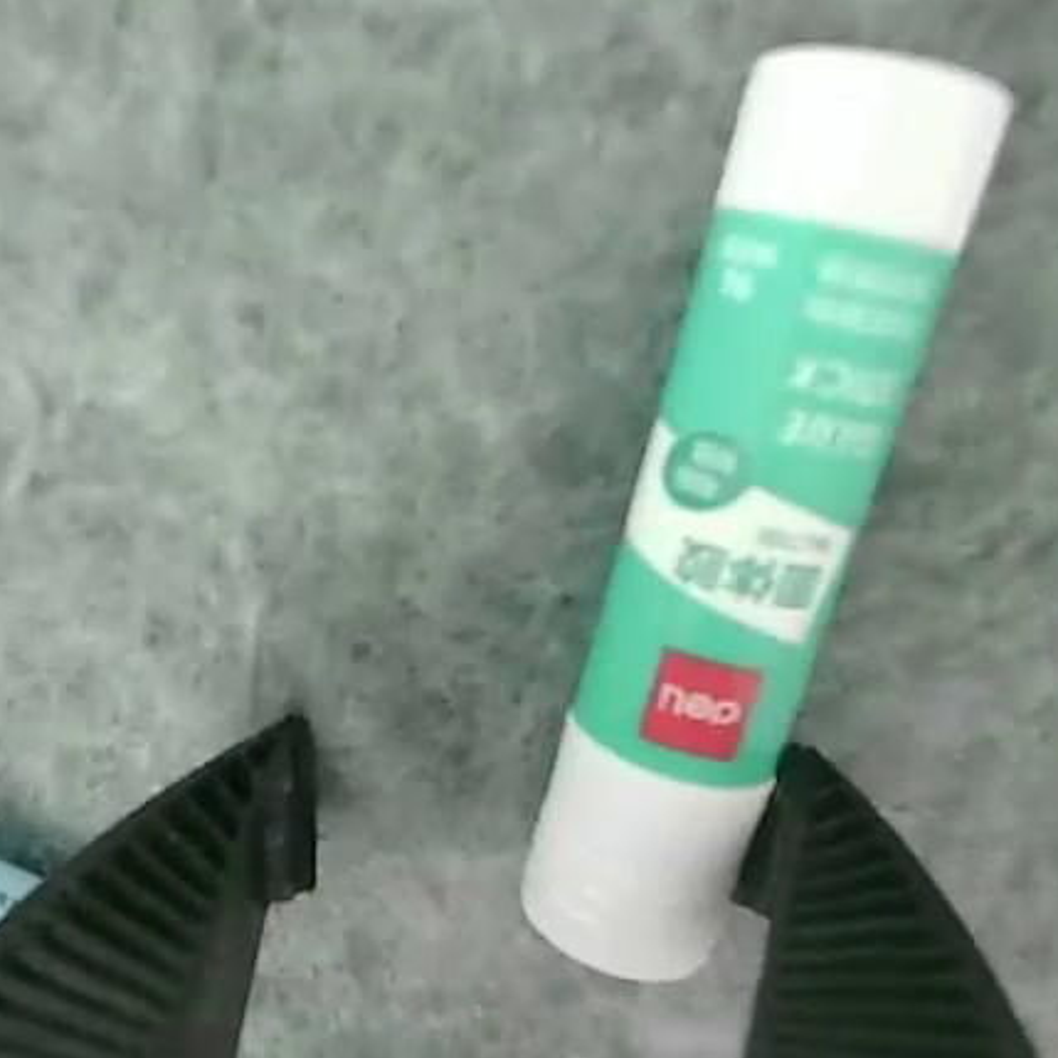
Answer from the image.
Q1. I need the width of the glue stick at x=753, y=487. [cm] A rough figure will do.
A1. Approximately 2 centimetres.

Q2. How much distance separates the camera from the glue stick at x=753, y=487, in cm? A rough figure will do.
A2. The camera is 10 centimetres from the glue stick at x=753, y=487.

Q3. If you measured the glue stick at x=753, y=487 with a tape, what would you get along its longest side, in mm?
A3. Approximately 85 millimetres.

